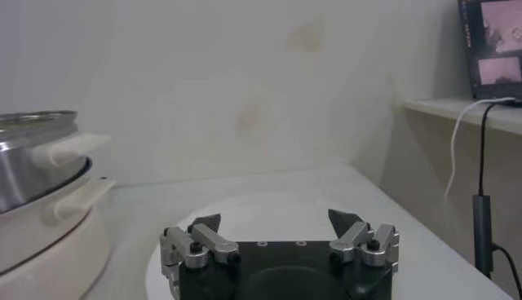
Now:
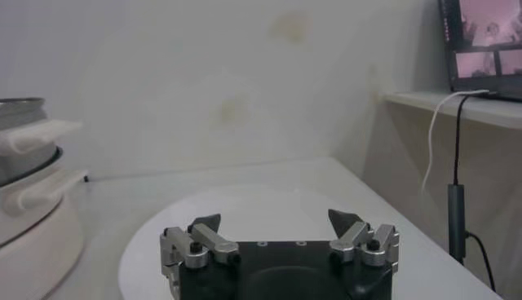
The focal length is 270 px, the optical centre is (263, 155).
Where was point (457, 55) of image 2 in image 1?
[480, 61]
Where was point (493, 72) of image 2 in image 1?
[518, 79]
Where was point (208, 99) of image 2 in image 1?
[227, 109]
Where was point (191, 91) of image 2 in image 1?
[210, 102]
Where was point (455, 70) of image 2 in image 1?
[478, 77]
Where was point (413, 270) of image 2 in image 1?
[438, 285]
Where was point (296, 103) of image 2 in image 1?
[313, 112]
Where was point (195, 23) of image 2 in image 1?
[214, 36]
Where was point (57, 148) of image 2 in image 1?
[87, 159]
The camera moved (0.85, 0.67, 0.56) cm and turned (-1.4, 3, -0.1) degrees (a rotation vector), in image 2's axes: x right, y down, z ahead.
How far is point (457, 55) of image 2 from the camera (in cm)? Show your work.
Match in image 1: (480, 61)
Lens distortion: small
With the camera's turn undone = (480, 61) rotated by (1.4, -3, 0.1) degrees = (460, 58)
Disparity in x = 460 - 457 = 3 px, too small to triangulate
Estimated depth ≈ 60.7 cm
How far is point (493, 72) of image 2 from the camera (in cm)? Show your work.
Match in image 1: (518, 79)
Lens distortion: small
With the camera's turn undone = (518, 79) rotated by (1.4, -3, 0.1) degrees = (494, 76)
Disparity in y = 76 - 72 = 4 px, too small to triangulate
Estimated depth ≈ 60.0 cm
